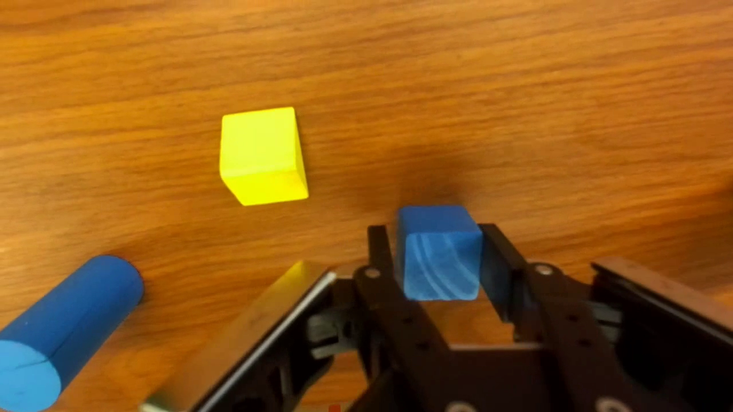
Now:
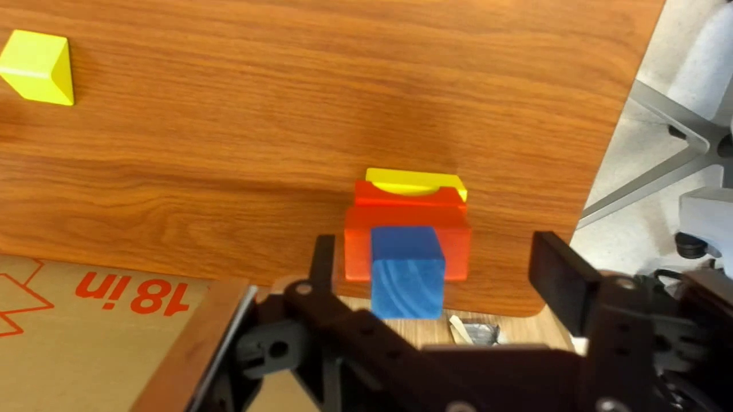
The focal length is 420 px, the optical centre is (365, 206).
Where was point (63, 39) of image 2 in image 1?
[289, 109]
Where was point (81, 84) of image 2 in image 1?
[315, 165]
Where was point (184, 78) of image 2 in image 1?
[458, 117]
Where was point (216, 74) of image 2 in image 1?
[504, 98]
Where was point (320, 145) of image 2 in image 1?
[663, 160]
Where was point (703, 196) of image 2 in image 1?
out of view
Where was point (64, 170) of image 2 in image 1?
hidden
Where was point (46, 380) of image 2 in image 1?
out of view
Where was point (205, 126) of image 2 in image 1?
[491, 178]
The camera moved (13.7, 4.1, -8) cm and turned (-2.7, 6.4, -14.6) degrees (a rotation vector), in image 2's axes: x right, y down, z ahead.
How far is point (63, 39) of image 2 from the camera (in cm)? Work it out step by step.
Same point in image 1: (289, 109)
Lens distortion: small
Corrected for the turn = (289, 109) rotated by (2.7, -6.4, 14.6) degrees = (269, 63)
Parallax in x = 269 - 63 = 206 px
Pixels from centre = 269 - 365 = -96 px
Depth = (focal length · move right - pixels from centre · move ahead) / parallax = (420 · 13.7 - (-96) · (-8)) / 206 = (5754 - 768) / 206 = 4986 / 206 = 24.2 cm
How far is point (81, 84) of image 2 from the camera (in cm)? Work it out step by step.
Same point in image 1: (315, 165)
Lens distortion: small
Corrected for the turn = (315, 165) rotated by (2.7, -6.4, 14.6) degrees = (282, 127)
Parallax in x = 282 - 81 = 201 px
Pixels from centre = 282 - 365 = -83 px
Depth = (focal length · move right - pixels from centre · move ahead) / parallax = (420 · 13.7 - (-83) · (-8)) / 201 = (5754 - 664) / 201 = 5090 / 201 = 25.3 cm
